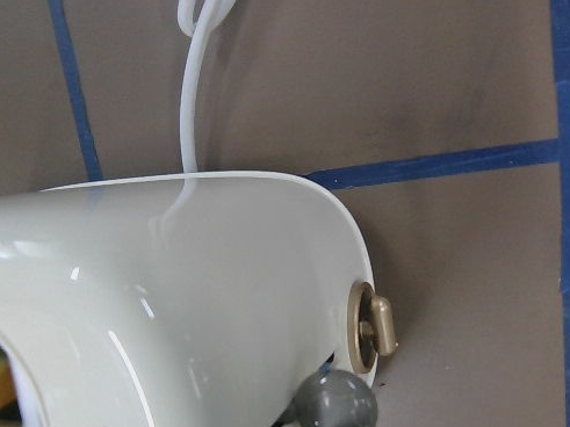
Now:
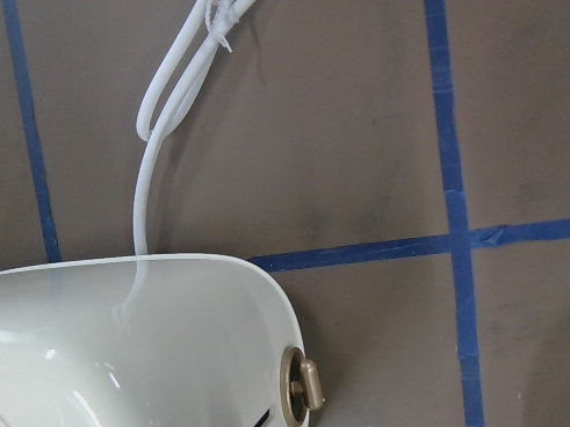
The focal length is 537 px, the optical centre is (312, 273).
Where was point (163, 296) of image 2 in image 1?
[208, 209]
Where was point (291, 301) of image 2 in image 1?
[360, 224]
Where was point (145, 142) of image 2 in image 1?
[189, 36]
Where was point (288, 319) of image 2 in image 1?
[356, 248]
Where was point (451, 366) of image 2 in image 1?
[550, 300]
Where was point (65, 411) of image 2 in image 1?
[86, 343]
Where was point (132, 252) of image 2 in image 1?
[180, 169]
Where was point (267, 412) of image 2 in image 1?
[332, 355]
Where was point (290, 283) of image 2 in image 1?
[358, 203]
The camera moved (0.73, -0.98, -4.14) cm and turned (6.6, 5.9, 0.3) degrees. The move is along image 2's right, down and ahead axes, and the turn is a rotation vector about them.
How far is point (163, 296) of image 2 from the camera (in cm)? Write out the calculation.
In image 1: (208, 209)
Lens distortion: small
Without the rotation = (208, 209) rotated by (-6.6, -5.9, -0.3) degrees = (150, 271)
Disparity in y = 271 - 296 = -25 px
Pixels from centre = 271 - 273 = -2 px
Depth = (focal length · move down - pixels from centre · move ahead) / disparity = (537 · (-0.98) - (-2) · (-4.14)) / (-25) = (-526.26 - 8.28) / (-25) = -534.54 / (-25) = 21.4 cm
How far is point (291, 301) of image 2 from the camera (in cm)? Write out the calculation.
In image 1: (360, 224)
Lens distortion: small
Without the rotation = (360, 224) rotated by (-6.6, -5.9, -0.3) degrees = (304, 286)
Disparity in y = 286 - 301 = -15 px
Pixels from centre = 286 - 273 = 13 px
Depth = (focal length · move down - pixels from centre · move ahead) / disparity = (537 · (-0.98) - 13 · (-4.14)) / (-15) = (-526.26 - (-53.82)) / (-15) = -472.44 / (-15) = 31.5 cm
